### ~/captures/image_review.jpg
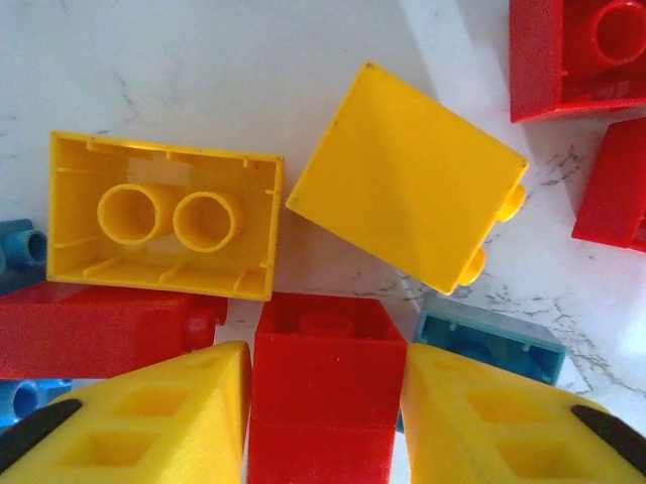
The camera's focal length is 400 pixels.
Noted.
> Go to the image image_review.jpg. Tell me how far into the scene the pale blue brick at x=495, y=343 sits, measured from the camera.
9.9 cm
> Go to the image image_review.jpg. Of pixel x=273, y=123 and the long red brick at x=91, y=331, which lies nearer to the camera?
The long red brick at x=91, y=331
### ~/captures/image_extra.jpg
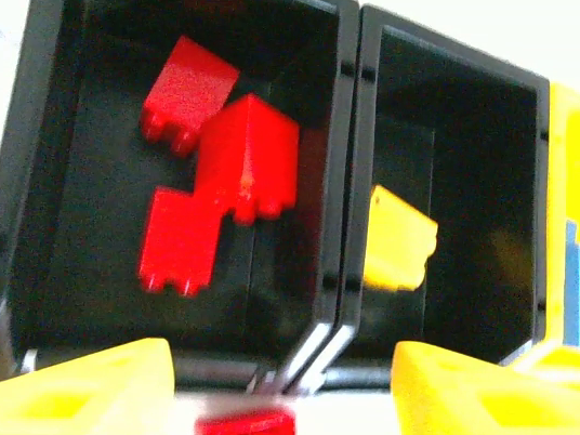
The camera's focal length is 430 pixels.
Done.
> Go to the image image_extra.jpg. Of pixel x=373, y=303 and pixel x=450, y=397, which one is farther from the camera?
Pixel x=373, y=303
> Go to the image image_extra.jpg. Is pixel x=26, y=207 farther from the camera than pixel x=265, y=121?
Nope
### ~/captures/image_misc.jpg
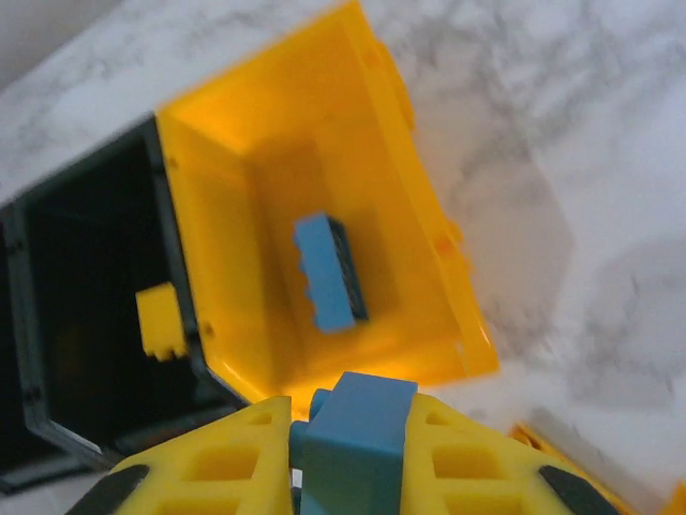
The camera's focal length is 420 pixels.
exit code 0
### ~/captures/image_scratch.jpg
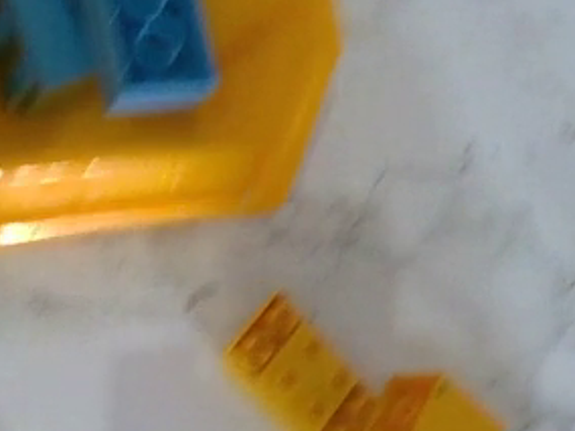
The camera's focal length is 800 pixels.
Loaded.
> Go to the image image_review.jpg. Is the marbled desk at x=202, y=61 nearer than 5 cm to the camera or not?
Nope
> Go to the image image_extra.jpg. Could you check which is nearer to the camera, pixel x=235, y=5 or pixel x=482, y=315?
Pixel x=235, y=5
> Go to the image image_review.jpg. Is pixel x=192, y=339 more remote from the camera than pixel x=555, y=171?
Nope
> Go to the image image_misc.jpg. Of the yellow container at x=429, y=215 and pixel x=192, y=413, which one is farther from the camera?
Pixel x=192, y=413
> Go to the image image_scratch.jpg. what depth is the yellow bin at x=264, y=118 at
26.7 cm
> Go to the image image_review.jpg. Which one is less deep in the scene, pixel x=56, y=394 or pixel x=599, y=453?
Pixel x=599, y=453
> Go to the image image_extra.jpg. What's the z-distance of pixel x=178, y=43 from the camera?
19.6 cm
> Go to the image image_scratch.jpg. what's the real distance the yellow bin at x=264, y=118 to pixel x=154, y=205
4.7 cm
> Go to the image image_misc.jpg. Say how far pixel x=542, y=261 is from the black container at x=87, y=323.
27.5 cm
